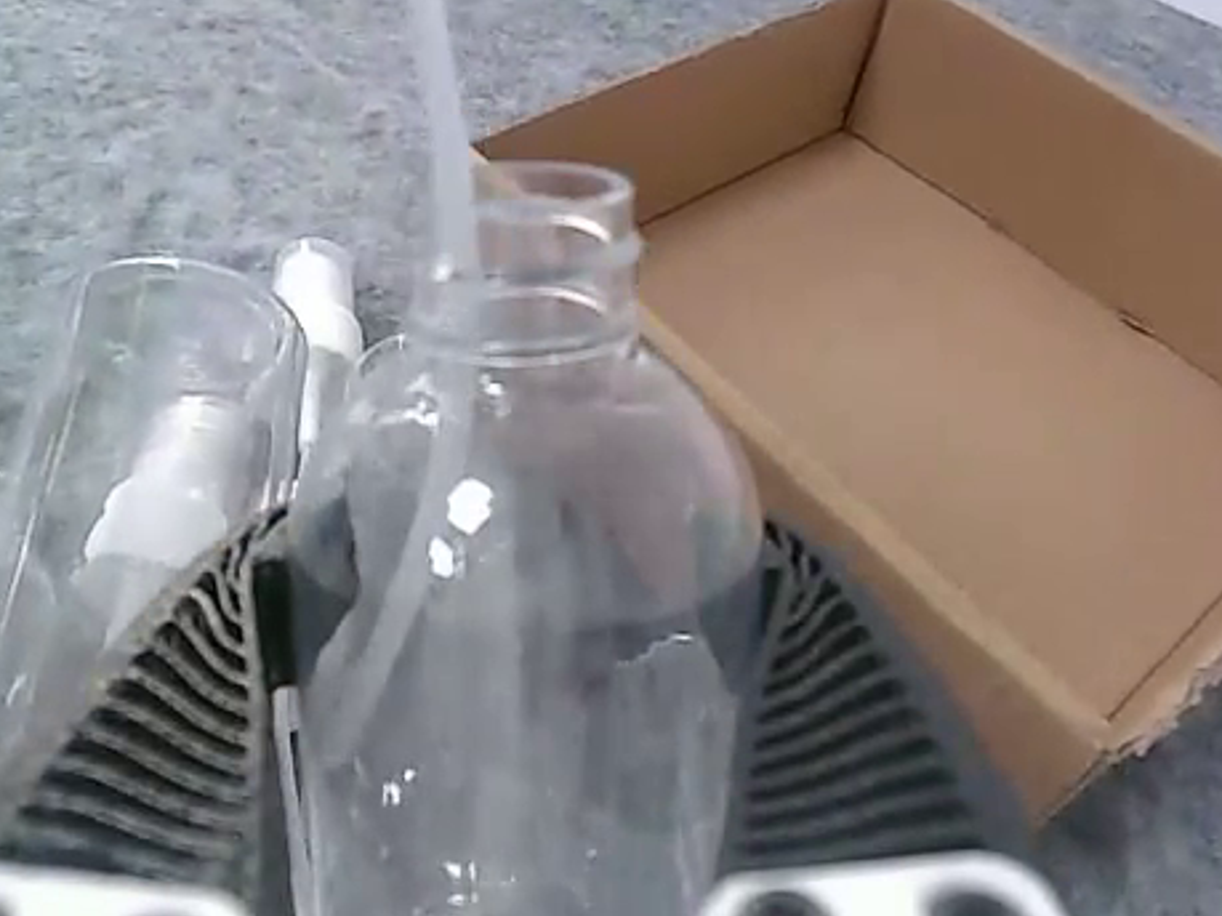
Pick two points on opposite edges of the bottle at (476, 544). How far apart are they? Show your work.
Physical span ≈ 4.3 cm
Opposite edges: (291, 544), (760, 544)
Span in pixels = 760 − 291 = 469 px
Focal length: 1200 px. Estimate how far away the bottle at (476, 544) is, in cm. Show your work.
Distance from the camera = focal length × physical span ÷ span in pixels = 1200 × 4.3 ÷ 469 = 11.0 cm
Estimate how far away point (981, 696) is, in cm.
18.9
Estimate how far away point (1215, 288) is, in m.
0.29
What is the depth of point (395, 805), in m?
0.11
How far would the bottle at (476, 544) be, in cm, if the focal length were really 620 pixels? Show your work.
Distance from the camera = focal length × physical span ÷ span in pixels = 620 × 4.3 ÷ 469 = 5.7 cm
